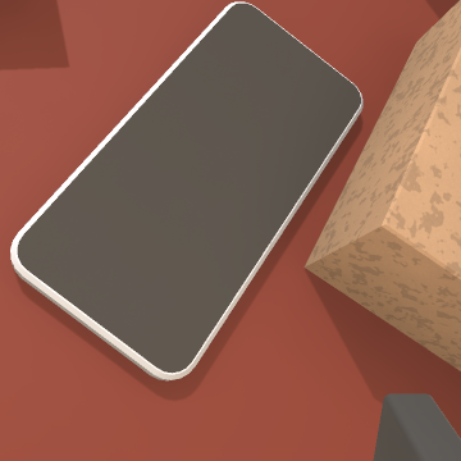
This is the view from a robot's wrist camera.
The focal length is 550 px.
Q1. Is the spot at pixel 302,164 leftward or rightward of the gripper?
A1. I'd say right.

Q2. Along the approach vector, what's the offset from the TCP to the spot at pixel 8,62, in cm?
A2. Estimated 13.8cm.

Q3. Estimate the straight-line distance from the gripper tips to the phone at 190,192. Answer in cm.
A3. The gap is 11.6cm.

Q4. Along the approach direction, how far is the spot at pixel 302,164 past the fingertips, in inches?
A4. That'd be 5.3in.

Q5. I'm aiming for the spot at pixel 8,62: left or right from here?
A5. left

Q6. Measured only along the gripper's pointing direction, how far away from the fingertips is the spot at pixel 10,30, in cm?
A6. 14.6cm forward.

